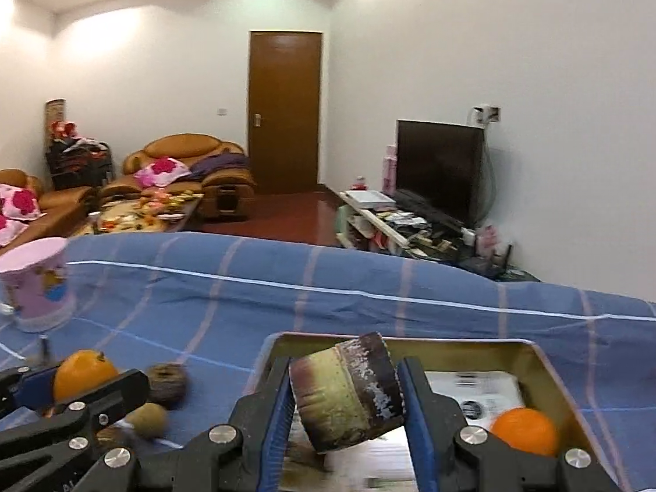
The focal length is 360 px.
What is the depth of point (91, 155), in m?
2.954
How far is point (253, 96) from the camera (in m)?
3.774
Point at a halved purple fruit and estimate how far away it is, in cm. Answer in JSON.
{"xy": [349, 397], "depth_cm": 9.8}
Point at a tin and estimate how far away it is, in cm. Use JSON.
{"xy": [544, 368], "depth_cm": 21.9}
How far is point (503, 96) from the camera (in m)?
1.336
